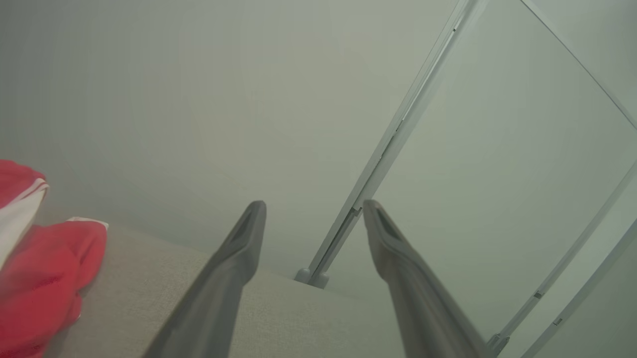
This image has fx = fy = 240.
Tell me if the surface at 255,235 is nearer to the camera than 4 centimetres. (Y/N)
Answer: N
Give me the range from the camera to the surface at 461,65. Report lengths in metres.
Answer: It's roughly 0.680 metres from the lens.
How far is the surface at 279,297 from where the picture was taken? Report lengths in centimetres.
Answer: It's about 40.5 centimetres away.
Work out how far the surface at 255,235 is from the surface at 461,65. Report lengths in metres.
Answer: Around 0.816 metres, point to point.
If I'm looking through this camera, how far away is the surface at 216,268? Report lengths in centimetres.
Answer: The depth is 7.0 centimetres.
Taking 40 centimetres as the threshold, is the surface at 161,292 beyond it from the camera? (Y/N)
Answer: N
